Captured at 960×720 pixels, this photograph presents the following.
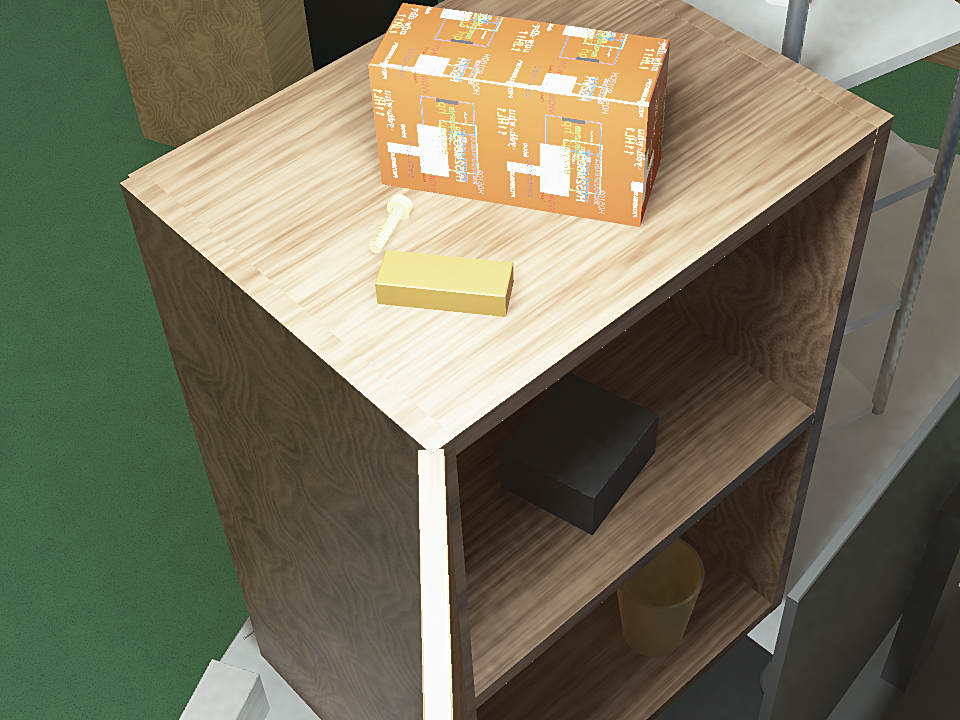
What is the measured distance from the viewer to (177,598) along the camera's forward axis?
2.407 metres

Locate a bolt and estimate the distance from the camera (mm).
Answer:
[396,213], 878 mm

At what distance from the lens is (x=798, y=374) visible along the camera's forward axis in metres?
1.144

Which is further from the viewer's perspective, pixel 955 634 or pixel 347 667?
pixel 955 634

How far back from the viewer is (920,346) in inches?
63.39

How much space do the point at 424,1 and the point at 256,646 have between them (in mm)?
2201

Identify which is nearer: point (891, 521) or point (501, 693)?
point (891, 521)

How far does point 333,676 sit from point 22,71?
2.609m

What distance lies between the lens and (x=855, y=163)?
0.967 m

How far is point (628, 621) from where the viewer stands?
1304 mm

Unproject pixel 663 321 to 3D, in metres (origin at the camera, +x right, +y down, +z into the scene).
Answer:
(0.159, -0.033, 1.226)

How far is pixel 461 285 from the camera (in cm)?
82.4

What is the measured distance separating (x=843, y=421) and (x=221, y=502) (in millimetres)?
707

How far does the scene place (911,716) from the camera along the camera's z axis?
1.297 metres

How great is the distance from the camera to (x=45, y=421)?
8.791 feet

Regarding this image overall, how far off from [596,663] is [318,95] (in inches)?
24.91

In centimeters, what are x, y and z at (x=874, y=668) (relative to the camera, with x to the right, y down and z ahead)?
(37.1, 29.0, 133.1)

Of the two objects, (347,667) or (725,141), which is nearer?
(725,141)
